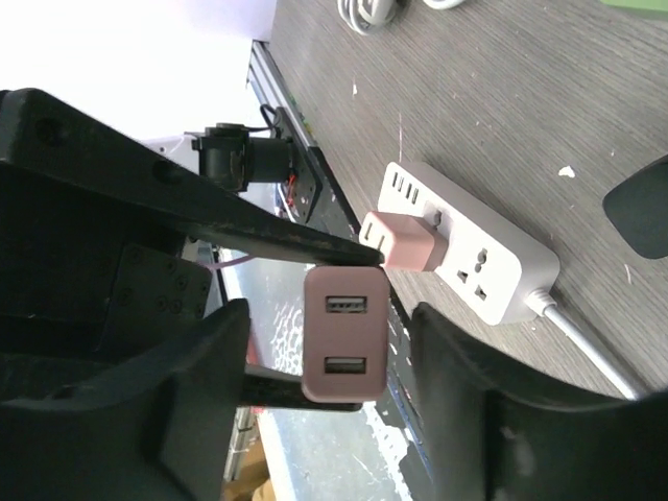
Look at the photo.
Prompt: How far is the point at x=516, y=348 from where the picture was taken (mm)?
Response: about 292 millimetres

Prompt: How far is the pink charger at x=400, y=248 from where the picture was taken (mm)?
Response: about 284 millimetres

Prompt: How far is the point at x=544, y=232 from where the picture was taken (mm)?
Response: about 268 millimetres

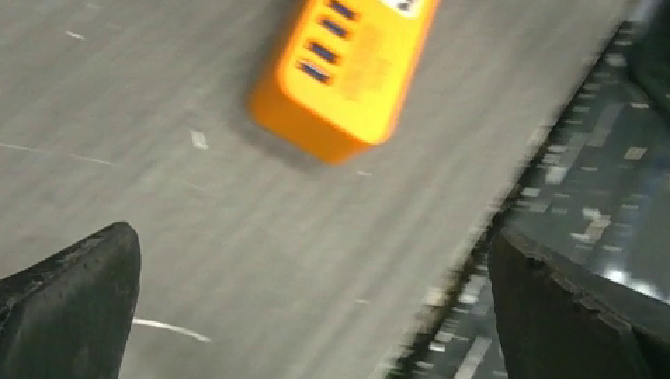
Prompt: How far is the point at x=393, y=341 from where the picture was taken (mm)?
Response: about 249 millimetres

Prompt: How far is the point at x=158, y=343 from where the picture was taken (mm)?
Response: about 206 millimetres

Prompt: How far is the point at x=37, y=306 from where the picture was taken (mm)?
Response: about 95 millimetres

